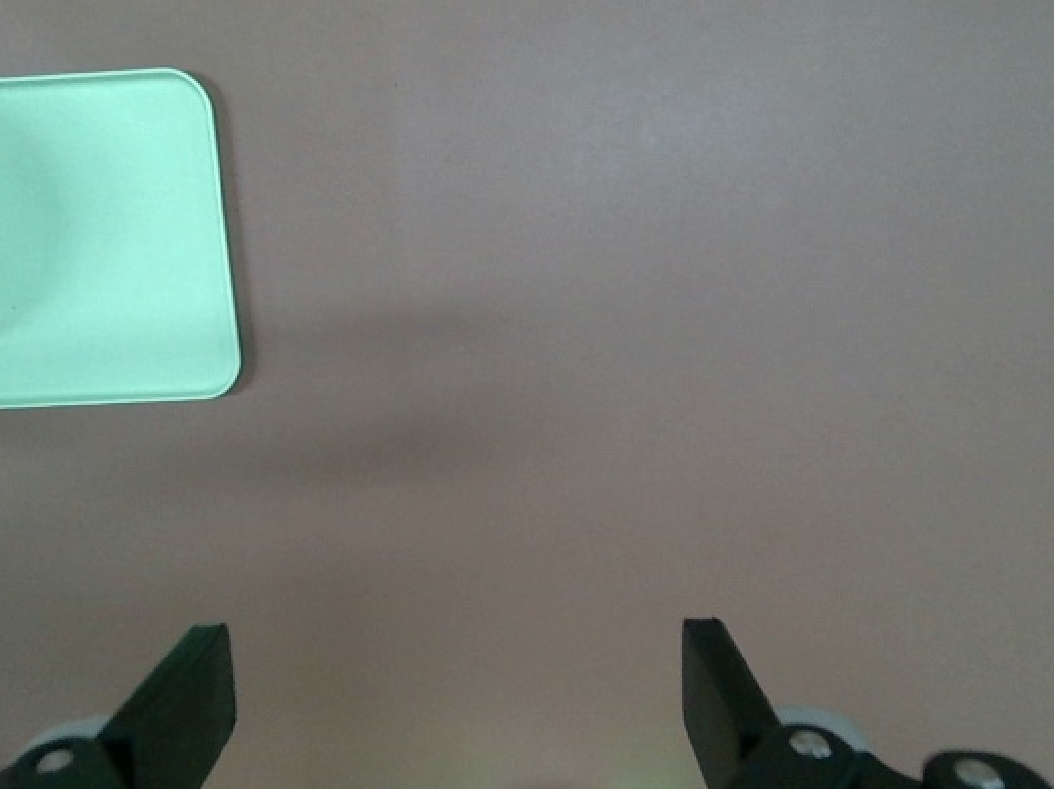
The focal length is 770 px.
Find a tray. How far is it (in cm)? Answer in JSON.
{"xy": [54, 271], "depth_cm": 63.1}
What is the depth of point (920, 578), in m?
0.663
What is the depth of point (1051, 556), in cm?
65.6
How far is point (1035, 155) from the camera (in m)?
0.592
